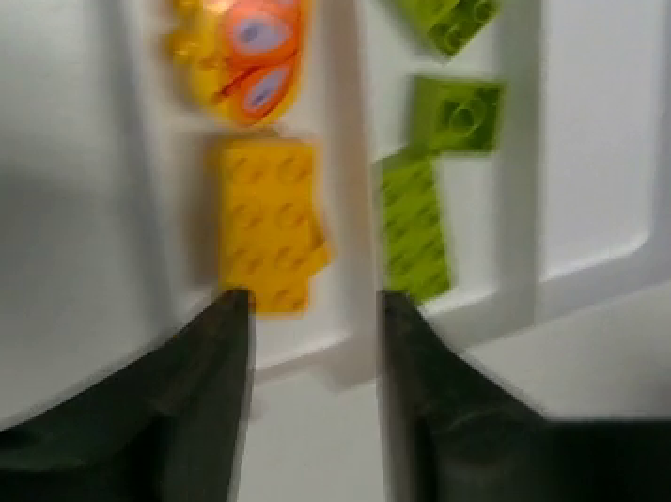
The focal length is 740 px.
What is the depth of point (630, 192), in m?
0.381
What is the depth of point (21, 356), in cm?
27.6
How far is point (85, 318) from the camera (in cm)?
28.2
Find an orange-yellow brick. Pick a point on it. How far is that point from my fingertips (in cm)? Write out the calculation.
Where the fingertips would meet: at (312, 304), depth ≈ 14.9 cm
Orange-yellow brick: at (267, 175), depth ≈ 24.6 cm
Ahead = object depth - fingertip depth = 24.6 - 14.9 = 9.7 cm
Right of the fingertips ≈ -1.8 cm
Down from the fingertips ≈ -3.2 cm
Distance = sqrt(ahead^2 + right^2 + down^2) = sqrt(9.7^2 + (-1.8)^2 + (-3.2)^2) = 10.4 cm
